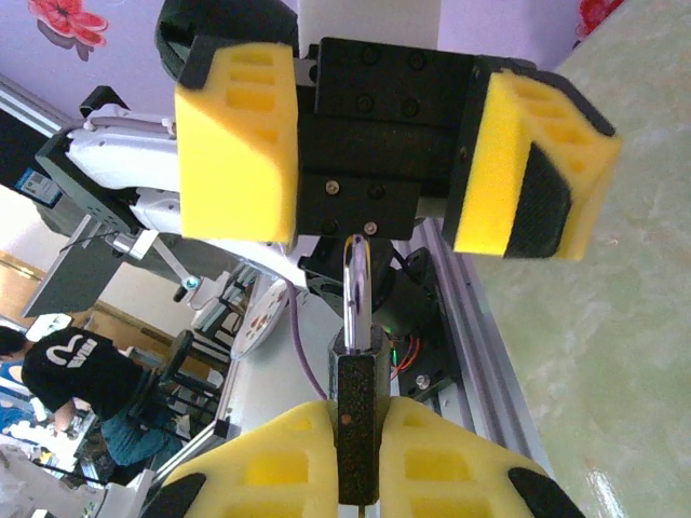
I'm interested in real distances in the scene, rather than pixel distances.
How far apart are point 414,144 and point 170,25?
13.1 cm

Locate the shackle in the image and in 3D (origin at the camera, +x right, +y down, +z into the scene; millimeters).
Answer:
[356,287], at (2, 5, 79)

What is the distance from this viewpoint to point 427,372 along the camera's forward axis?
0.404 m

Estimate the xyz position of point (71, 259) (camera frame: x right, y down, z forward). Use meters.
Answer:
(-0.560, 0.000, 0.844)

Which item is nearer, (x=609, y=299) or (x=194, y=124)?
(x=194, y=124)

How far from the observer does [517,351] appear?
34.3 cm

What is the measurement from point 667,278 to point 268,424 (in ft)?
0.994

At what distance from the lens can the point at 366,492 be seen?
0.251ft

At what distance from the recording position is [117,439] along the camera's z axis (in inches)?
100.50

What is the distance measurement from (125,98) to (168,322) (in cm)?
307.9

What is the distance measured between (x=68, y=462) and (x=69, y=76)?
2.552 meters

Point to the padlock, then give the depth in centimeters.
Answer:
(356,421), 7.7 centimeters

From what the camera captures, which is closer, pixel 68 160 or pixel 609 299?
pixel 609 299

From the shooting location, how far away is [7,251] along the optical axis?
119.85 inches

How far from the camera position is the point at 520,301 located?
1.213 feet

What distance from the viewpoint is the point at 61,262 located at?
0.827 meters

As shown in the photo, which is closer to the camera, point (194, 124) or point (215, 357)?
point (194, 124)

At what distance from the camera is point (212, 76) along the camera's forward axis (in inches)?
3.71

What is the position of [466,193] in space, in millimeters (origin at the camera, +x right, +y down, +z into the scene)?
(38, -21, 134)
